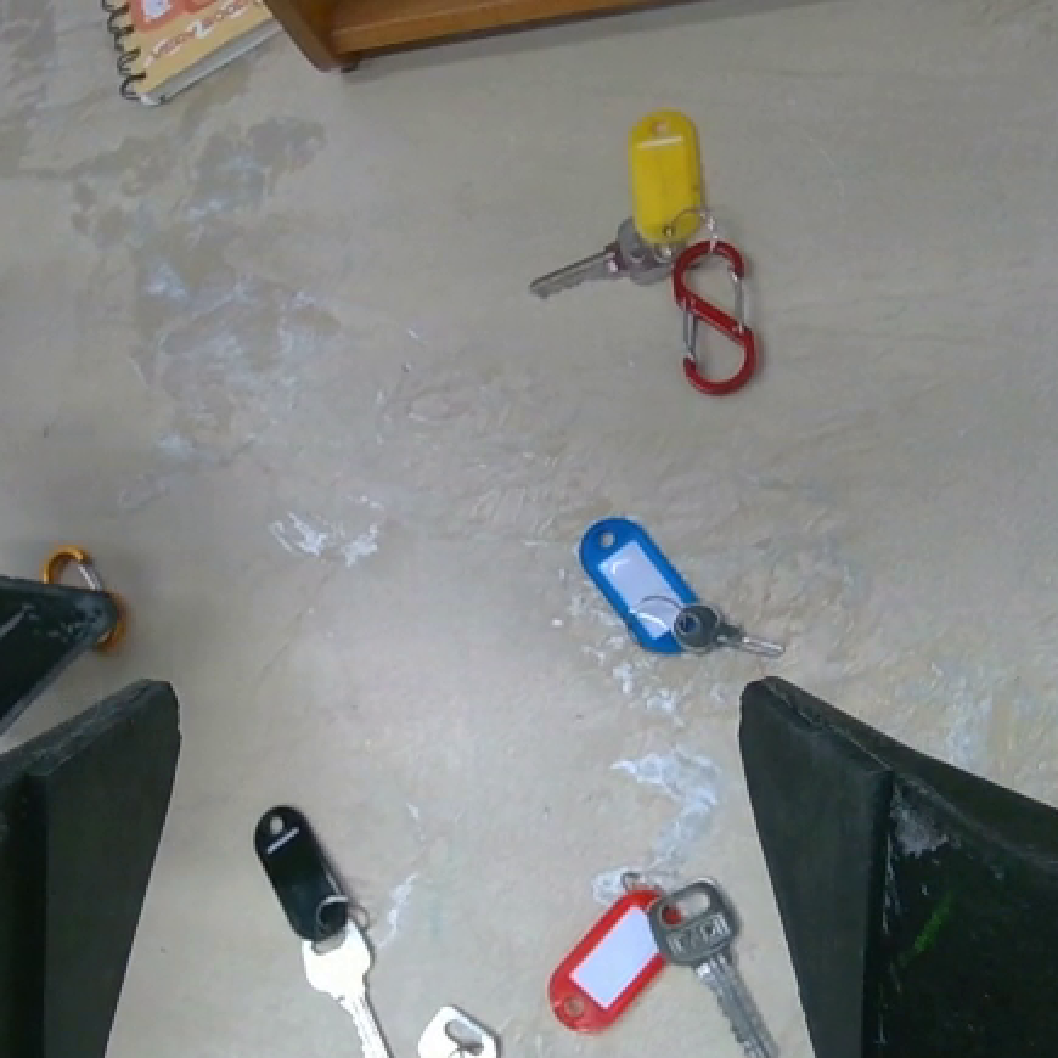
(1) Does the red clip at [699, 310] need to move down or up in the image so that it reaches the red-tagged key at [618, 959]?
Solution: down
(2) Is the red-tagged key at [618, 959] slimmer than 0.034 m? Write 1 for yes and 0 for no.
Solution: 1
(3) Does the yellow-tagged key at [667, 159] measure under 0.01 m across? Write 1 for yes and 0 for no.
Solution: 0
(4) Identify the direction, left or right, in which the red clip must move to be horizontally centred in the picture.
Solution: left
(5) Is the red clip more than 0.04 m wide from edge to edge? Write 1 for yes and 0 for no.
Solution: 0
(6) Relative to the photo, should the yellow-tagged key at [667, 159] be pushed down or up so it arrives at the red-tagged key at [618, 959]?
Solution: down
